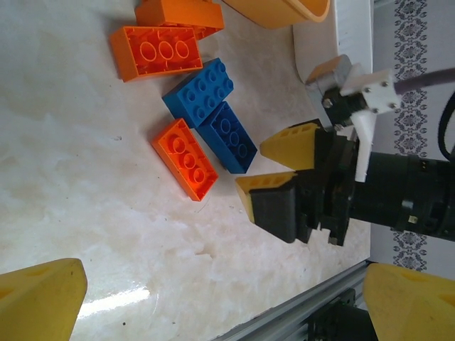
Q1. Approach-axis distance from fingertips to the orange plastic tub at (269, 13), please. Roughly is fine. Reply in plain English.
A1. Along the gripper's pointing direction, the orange plastic tub at (269, 13) lies ahead of the fingertips by 0.26 m.

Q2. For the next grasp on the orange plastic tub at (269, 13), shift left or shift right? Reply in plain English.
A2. From the hand's current position, the orange plastic tub at (269, 13) is to the right.

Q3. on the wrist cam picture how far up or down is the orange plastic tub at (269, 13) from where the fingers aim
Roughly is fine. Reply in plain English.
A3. For the arm to point straight at the orange plastic tub at (269, 13), its up/down shift in the gripper's own frame is 0.09 m up.

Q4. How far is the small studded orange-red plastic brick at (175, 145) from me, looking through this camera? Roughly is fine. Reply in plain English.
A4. The small studded orange-red plastic brick at (175, 145) appears at a camera distance of 0.22 m.

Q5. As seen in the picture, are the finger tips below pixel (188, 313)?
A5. No.

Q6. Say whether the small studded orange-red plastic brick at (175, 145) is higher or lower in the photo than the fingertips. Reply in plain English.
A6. In the photo, the small studded orange-red plastic brick at (175, 145) appears higher than the fingertips.

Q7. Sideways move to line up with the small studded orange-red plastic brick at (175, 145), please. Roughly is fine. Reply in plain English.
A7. Lining my fingers up with the small studded orange-red plastic brick at (175, 145) takes a sideways move of 0.04 m left.

